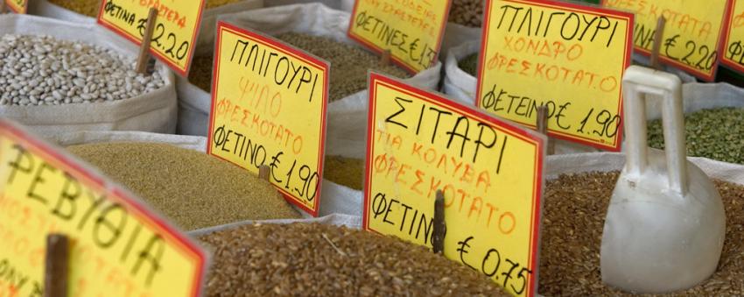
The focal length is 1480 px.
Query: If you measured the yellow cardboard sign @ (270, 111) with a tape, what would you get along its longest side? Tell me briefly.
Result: Somewhere around 0.25 m.
